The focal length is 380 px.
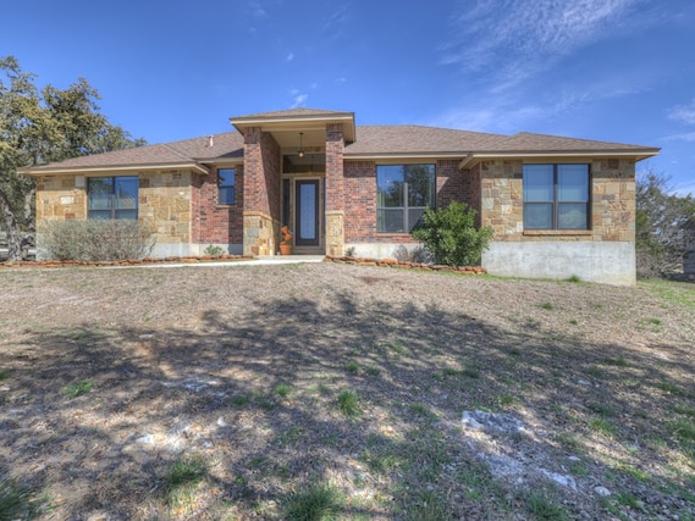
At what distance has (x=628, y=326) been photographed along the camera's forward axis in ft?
19.0

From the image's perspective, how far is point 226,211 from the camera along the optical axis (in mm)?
12851

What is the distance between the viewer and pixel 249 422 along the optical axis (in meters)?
2.67

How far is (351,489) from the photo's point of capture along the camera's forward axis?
2081 millimetres

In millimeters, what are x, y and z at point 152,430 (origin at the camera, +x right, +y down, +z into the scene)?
(-1327, 1151, 2549)

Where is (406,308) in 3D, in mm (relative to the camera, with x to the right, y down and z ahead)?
(928, 755, 6061)

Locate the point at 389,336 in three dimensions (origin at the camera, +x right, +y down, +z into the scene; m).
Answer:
(0.52, 0.95, 4.79)

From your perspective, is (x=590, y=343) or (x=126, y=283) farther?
(x=126, y=283)

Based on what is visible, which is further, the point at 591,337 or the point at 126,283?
the point at 126,283

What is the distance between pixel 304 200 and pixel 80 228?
22.4 feet

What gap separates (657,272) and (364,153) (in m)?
13.2

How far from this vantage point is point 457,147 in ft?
40.4

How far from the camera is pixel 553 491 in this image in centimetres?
213

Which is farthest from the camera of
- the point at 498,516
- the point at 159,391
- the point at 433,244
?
the point at 433,244

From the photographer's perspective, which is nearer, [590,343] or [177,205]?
[590,343]

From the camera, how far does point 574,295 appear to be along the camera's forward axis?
745 centimetres

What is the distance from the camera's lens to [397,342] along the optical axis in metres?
4.57

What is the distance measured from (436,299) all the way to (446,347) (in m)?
2.16

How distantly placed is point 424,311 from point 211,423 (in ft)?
13.0

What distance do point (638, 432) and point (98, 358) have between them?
4.76 metres

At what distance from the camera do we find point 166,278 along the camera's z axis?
7278 millimetres

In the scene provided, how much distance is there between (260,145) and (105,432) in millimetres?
9849

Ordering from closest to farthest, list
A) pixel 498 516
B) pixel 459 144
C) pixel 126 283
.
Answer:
pixel 498 516 < pixel 126 283 < pixel 459 144
